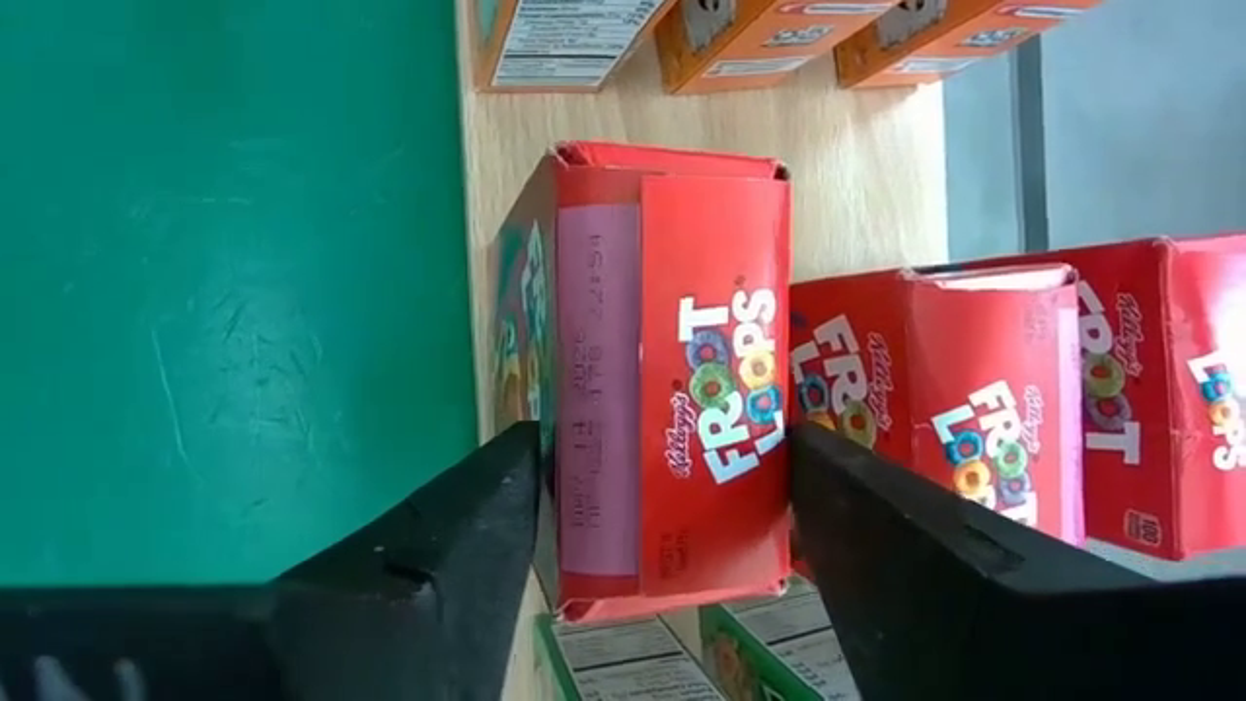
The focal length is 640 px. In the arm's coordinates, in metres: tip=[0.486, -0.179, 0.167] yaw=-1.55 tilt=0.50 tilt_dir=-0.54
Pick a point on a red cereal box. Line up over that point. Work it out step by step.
Red cereal box: at (662, 370)
Where the gripper would land: (678, 458)
Offset right in the image ≈ -0.009 m
Offset up in the image ≈ 0.014 m
Image right, in the arm's axes = (cos(yaw), sin(yaw)) = (cos(-1.55), sin(-1.55)) = (0.021, -1.000)
Image up, in the arm's axes = (-sin(yaw), cos(yaw)) = (1.000, 0.021)
Move = offset right · image right + offset up · image up = -0.009 · (0.021, -1.000) + 0.014 · (1.000, 0.021) = (0.014, 0.009) m
Target = tip + move = (0.486, -0.179) + (0.014, 0.009) = (0.500, -0.170) m
Distance to move = √(0.014² + 0.009²) = 0.017 m
Lined up to begin with (within 0.02 m)? 0.017 < 0.02, so yes
